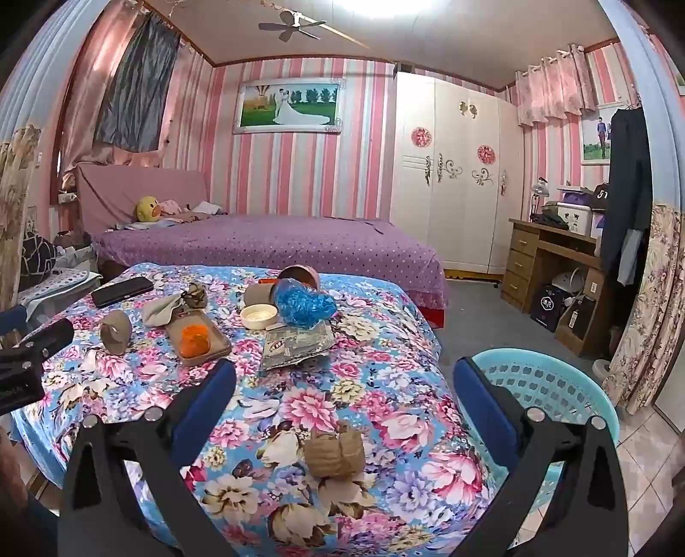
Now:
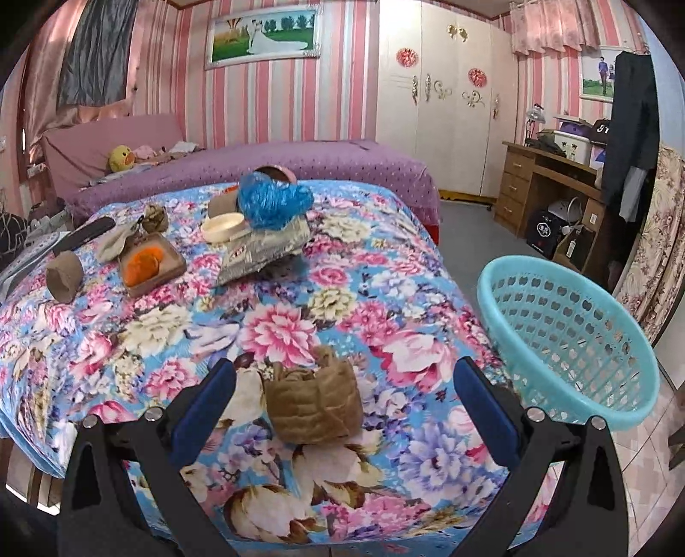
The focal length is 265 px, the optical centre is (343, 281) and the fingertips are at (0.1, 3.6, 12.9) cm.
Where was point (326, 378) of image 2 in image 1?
[344, 438]
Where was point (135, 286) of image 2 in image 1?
[190, 359]
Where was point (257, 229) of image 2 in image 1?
[290, 326]
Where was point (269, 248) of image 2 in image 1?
[303, 347]
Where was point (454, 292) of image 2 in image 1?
[439, 384]
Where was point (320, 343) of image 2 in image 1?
[338, 417]
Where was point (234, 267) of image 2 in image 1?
[275, 358]
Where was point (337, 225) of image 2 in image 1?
[352, 324]
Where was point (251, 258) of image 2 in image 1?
[289, 353]
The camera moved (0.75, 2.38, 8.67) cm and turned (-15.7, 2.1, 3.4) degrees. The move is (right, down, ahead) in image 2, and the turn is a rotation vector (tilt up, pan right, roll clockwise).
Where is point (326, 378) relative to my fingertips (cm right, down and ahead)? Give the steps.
Match in image 1: (344, 438)
Lens distortion: too large to triangulate
Depth by eye ≈ 11.3 cm
Right of the camera ≈ -0.8 cm
Down from the camera ≈ 4.3 cm
From the fingertips = (right, down, depth) - fingertips = (-0.8, 4.3, 11.3) - (0.1, 3.6, 12.9) = (-0.9, 0.7, -1.6) cm
Between the fingers? yes
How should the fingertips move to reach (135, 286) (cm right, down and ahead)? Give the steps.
Match in image 1: (190, 359)
Lens distortion: too large to triangulate
Depth by eye ≈ 20.0 cm
Right of the camera ≈ -20.3 cm
Down from the camera ≈ 0.5 cm
From the fingertips = (right, down, depth) - fingertips = (-20.3, 0.5, 20.0) - (0.1, 3.6, 12.9) = (-20.4, -3.1, 7.1) cm
Between the fingers? no
